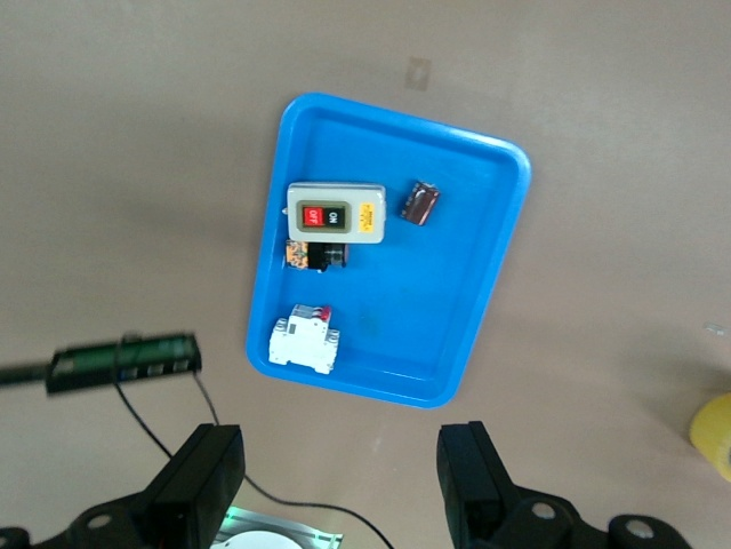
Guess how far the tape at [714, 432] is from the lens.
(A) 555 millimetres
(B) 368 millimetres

(A) 555 millimetres

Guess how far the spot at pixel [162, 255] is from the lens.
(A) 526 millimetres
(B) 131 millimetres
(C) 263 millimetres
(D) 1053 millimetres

(A) 526 millimetres

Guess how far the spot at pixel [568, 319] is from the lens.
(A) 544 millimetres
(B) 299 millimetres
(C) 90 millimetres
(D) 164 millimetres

(A) 544 millimetres

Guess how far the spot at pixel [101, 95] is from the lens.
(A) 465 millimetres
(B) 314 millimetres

(A) 465 millimetres

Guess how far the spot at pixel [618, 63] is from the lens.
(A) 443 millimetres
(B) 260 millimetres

(A) 443 millimetres

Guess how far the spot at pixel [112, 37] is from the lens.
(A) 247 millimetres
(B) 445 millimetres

(B) 445 millimetres

